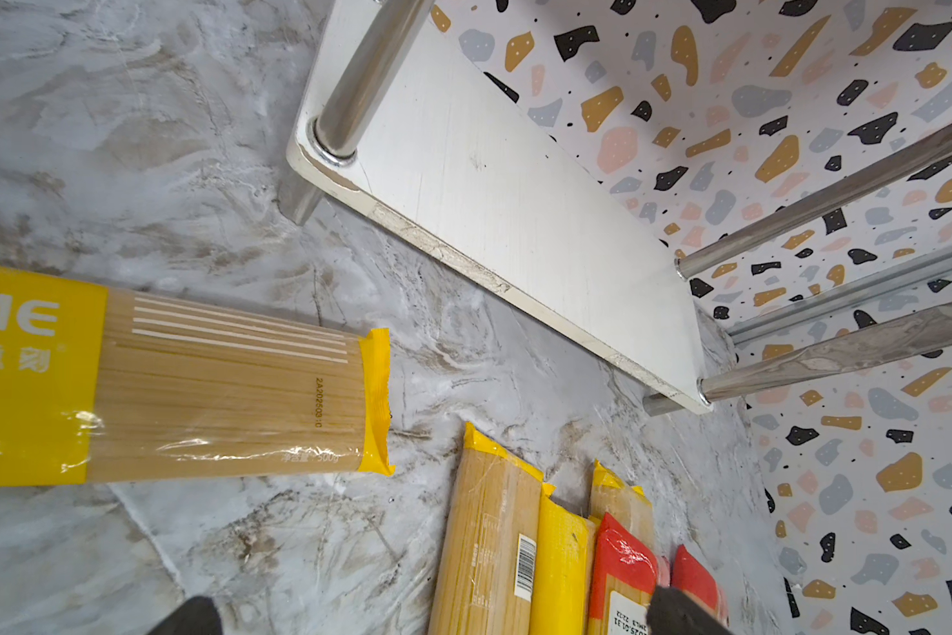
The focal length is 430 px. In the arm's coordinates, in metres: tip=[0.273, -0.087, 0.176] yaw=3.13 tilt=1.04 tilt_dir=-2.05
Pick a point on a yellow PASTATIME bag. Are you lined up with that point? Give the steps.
Yellow PASTATIME bag: at (86, 379)
Where the gripper would land if lowered straight down: (226, 602)
Offset right in the image: about -0.077 m
Offset up in the image: about 0.082 m
Image right, in the arm's axes = (cos(yaw), sin(yaw)) = (cos(3.13), sin(3.13)) = (-1.000, 0.012)
Image up, in the arm's axes = (-sin(yaw), cos(yaw)) = (-0.012, -1.000)
Move = offset right * image right + offset up * image up = -0.077 * (-1.000, 0.012) + 0.082 * (-0.012, -1.000) = (0.076, -0.083) m
Goal = tip + move = (0.273, -0.087) + (0.076, -0.083) = (0.349, -0.170) m
Length of the move = sqrt(0.076^2 + (-0.083)^2) = 0.113 m
Lined up (within 0.02 m)? 0.113 >= 0.02, so no
